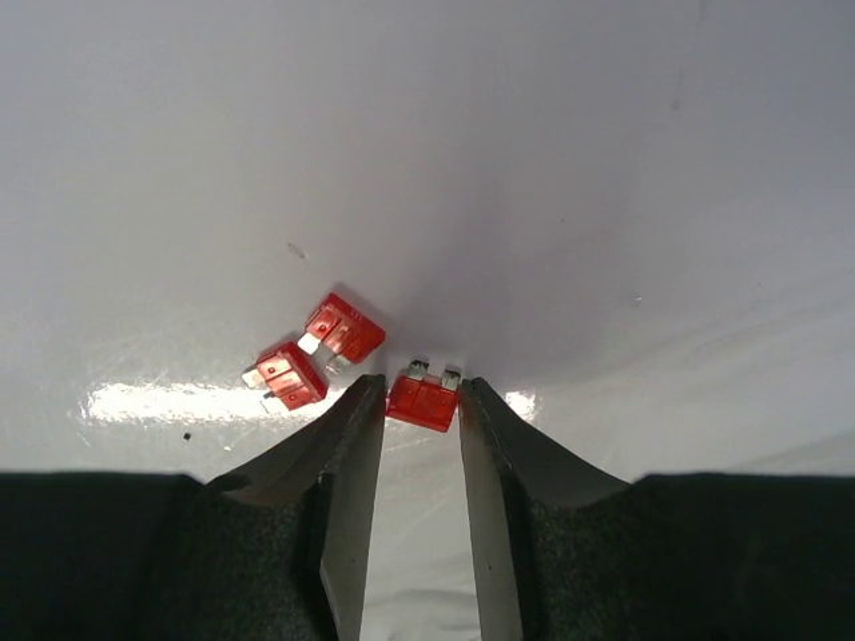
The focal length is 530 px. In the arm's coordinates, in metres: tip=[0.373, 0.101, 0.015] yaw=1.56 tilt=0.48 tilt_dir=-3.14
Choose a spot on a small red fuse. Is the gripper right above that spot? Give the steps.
Small red fuse: pixel (422, 399)
Where the gripper would land: (411, 387)
Offset right in the image ≈ 0.003 m
Offset up in the image ≈ -0.002 m
Image right, in the arm's axes = (cos(yaw), sin(yaw)) = (cos(1.56), sin(1.56)) = (0.011, 1.000)
Image up, in the arm's axes = (-sin(yaw), cos(yaw)) = (-1.000, 0.011)
Move = offset right × image right + offset up × image up = 0.003 × (0.011, 1.000) + (-0.002) × (-1.000, 0.011) = (0.002, 0.003) m
New position = tip + move = (0.373, 0.101) + (0.002, 0.003) = (0.375, 0.104) m
Length of the move = √(0.002² + 0.003²) = 0.004 m
Lined up (within 0.02 m)? 0.004 < 0.02, so yes
